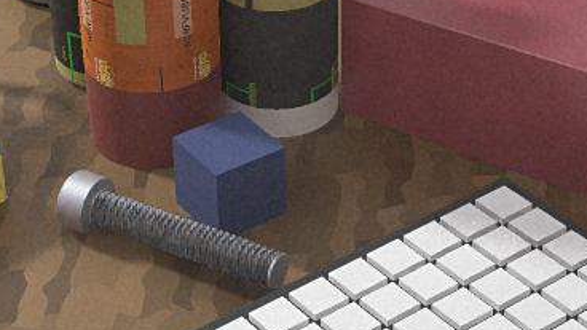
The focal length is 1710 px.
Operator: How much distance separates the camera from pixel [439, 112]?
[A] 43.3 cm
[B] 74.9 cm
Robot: [B] 74.9 cm
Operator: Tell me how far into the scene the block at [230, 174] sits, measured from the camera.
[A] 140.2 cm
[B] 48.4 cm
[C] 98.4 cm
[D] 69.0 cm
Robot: [D] 69.0 cm
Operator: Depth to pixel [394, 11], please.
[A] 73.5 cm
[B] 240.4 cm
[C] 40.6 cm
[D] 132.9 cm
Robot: [A] 73.5 cm
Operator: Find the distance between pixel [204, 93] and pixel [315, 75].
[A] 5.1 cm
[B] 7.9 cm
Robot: [A] 5.1 cm
